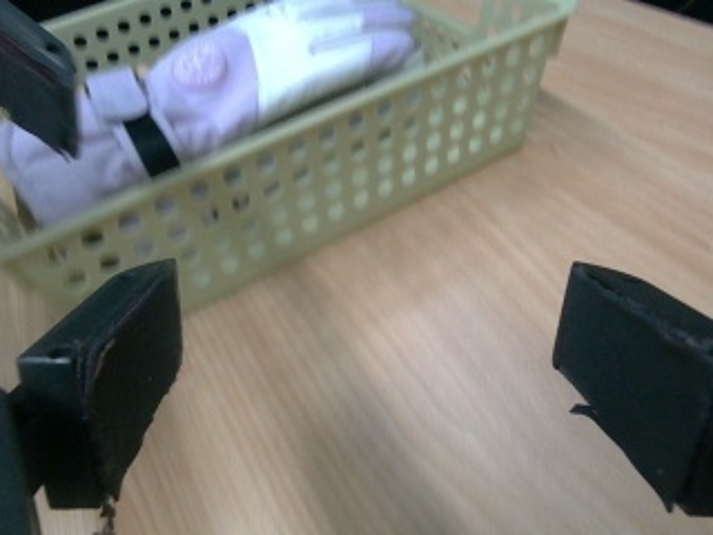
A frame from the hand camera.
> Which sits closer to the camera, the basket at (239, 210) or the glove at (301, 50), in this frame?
The basket is closer.
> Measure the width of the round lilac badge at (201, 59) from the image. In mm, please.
roughly 28 mm
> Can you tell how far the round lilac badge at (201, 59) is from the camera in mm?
Looks like 262 mm.
